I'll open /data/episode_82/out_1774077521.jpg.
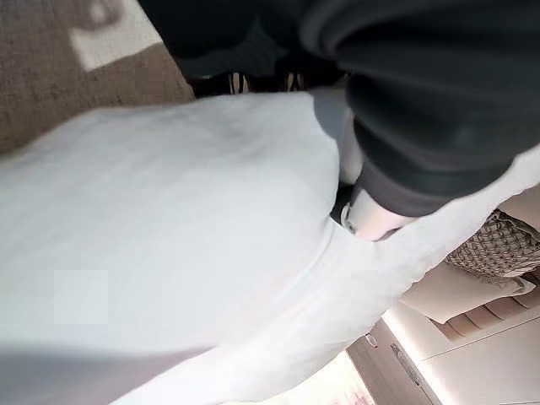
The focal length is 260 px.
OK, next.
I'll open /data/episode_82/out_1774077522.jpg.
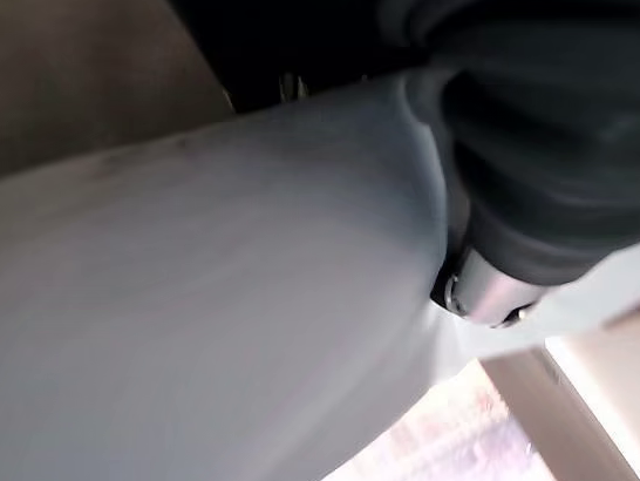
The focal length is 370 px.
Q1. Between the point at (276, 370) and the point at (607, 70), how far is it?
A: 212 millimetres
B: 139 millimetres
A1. B: 139 millimetres

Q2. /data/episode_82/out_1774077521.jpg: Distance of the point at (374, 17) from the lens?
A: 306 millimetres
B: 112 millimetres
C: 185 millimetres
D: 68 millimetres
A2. B: 112 millimetres

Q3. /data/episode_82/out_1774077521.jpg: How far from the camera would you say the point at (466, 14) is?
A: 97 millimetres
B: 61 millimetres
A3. A: 97 millimetres

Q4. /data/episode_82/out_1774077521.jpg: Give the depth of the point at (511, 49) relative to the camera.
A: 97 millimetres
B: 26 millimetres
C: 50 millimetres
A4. A: 97 millimetres

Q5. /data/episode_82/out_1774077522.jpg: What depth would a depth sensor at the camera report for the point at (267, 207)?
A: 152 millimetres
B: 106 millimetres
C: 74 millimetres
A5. A: 152 millimetres

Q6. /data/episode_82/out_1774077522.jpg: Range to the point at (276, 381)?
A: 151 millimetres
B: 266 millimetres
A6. A: 151 millimetres

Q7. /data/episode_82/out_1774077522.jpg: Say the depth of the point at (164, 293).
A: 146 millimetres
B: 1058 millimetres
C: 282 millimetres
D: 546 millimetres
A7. A: 146 millimetres

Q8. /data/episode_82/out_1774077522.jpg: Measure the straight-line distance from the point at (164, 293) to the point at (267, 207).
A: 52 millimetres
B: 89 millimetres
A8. A: 52 millimetres

